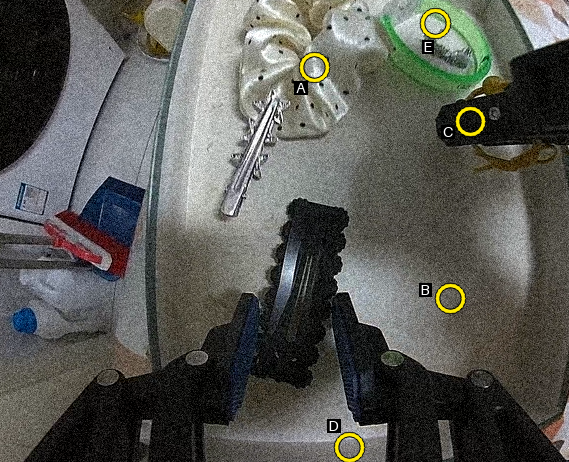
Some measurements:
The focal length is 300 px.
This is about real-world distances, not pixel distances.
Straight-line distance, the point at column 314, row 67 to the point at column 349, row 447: 7.2 in.
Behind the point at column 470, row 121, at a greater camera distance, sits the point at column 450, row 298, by 1.4 in.
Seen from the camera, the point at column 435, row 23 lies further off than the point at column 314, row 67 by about 1.2 in.
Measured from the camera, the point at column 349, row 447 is 4.7 in away.
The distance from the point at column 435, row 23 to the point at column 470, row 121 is 4.5 in.
